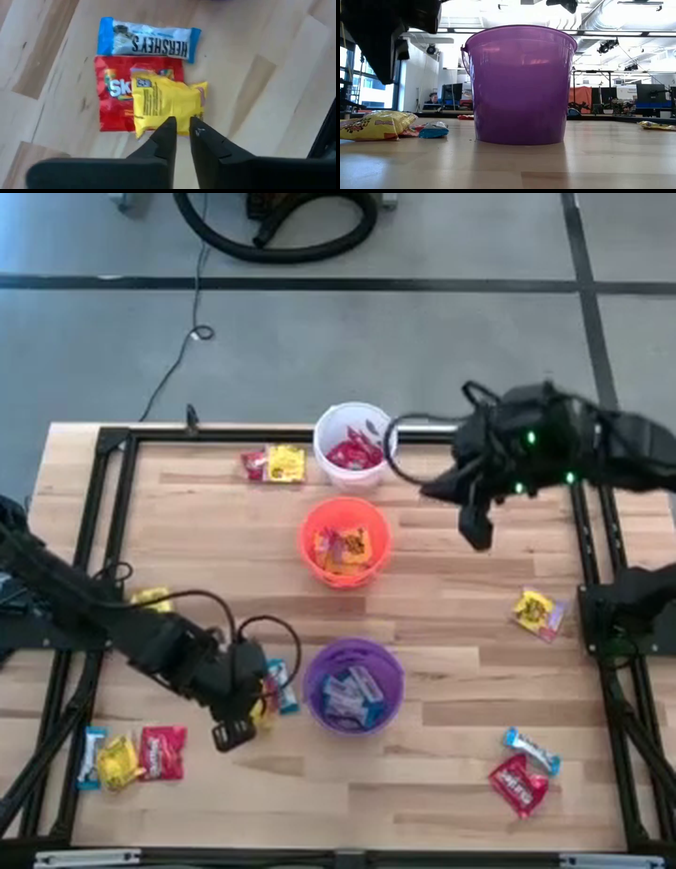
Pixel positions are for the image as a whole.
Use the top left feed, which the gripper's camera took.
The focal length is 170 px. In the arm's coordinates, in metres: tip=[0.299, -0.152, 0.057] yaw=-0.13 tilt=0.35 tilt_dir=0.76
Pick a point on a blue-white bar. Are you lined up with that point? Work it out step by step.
Blue-white bar: at (149, 44)
Going straight down, the gripper lands at: (171, 115)
Error right in the picture ~ -0.016 m
Error up in the picture ~ 0.061 m
Picture right, in the arm's axes = (cos(yaw), sin(yaw)) = (cos(-0.13), sin(-0.13)) = (0.992, -0.130)
Picture up, in the arm's axes = (-sin(yaw), cos(yaw)) = (0.130, 0.992)
Move = error right * picture right + error up * picture up = -0.016 * (0.992, -0.130) + 0.061 * (0.130, 0.992) = (-0.008, 0.063) m
New position = tip + move = (0.299, -0.152) + (-0.008, 0.063) = (0.291, -0.089) m
Length of the move = sqrt((-0.008)**2 + 0.063**2) = 0.064 m
Lined up (within 0.02 m)? 0.064 >= 0.02, so no
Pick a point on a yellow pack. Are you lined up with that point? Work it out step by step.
Yellow pack: at (165, 102)
Going straight down, the gripper lands at: (171, 115)
Error right in the picture ~ -0.005 m
Error up in the picture ~ 0.010 m
Picture right, in the arm's axes = (cos(yaw), sin(yaw)) = (cos(-0.13), sin(-0.13)) = (0.992, -0.130)
Picture up, in the arm's axes = (-sin(yaw), cos(yaw)) = (0.130, 0.992)
Move = error right * picture right + error up * picture up = -0.005 * (0.992, -0.130) + 0.010 * (0.130, 0.992) = (-0.004, 0.011) m
New position = tip + move = (0.299, -0.152) + (-0.004, 0.011) = (0.295, -0.141) m
Length of the move = sqrt((-0.004)**2 + 0.011**2) = 0.012 m
Lined up (within 0.02 m)? 0.012 < 0.02, so yes
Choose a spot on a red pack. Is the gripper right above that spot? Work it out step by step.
Red pack: at (113, 105)
Going straight down, the gripper lands at: (171, 115)
Error right in the picture ~ -0.049 m
Error up in the picture ~ 0.008 m
Picture right, in the arm's axes = (cos(yaw), sin(yaw)) = (cos(-0.13), sin(-0.13)) = (0.992, -0.130)
Picture up, in the arm's axes = (-sin(yaw), cos(yaw)) = (0.130, 0.992)
Move = error right * picture right + error up * picture up = -0.049 * (0.992, -0.130) + 0.008 * (0.130, 0.992) = (-0.048, 0.014) m
New position = tip + move = (0.299, -0.152) + (-0.048, 0.014) = (0.251, -0.138) m
Length of the move = sqrt((-0.048)**2 + 0.014**2) = 0.050 m
Lined up (within 0.02 m)? 0.050 >= 0.02, so no
